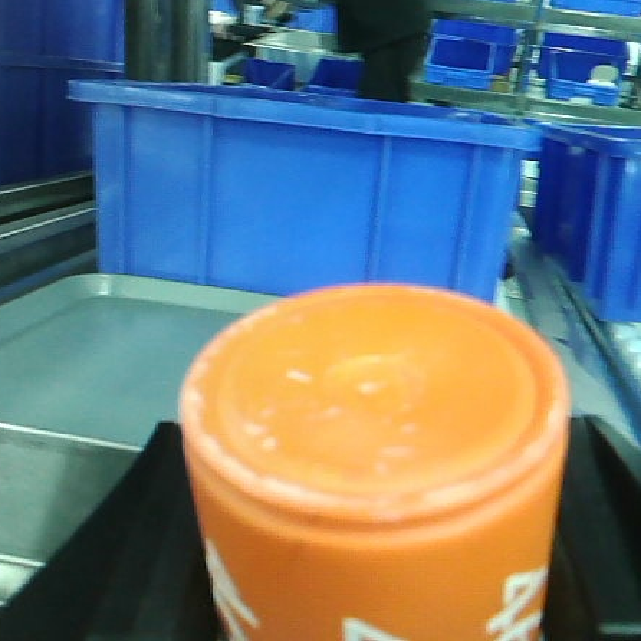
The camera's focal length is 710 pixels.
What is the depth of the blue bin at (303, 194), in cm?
55.1
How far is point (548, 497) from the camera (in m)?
0.078
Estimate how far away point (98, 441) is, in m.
0.323
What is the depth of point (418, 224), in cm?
54.7
